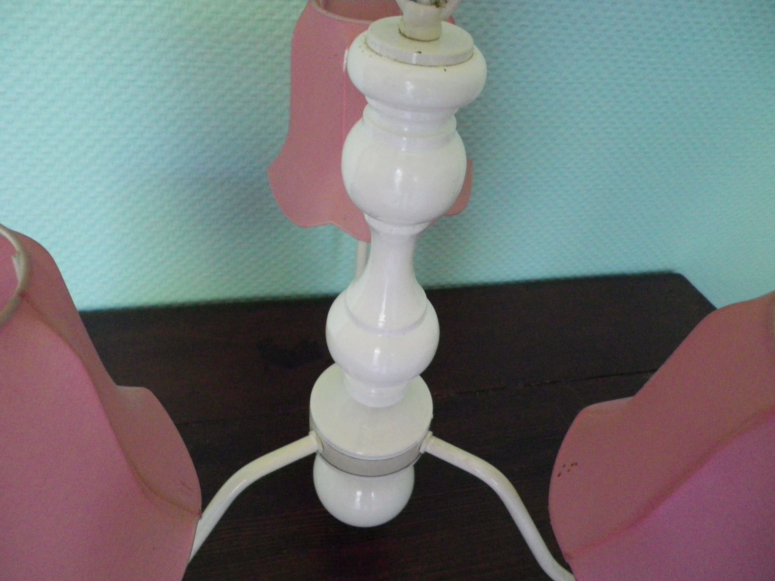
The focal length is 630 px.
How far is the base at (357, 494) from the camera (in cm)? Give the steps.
Opposite edges: (314, 485), (413, 485)
True size ≈ 6.1 cm
Apparent size = 413 − 314 = 99 px
Distance from the camera = focal length × true size ÷ apparent size = 630 × 6.1 ÷ 99 = 38.8 cm
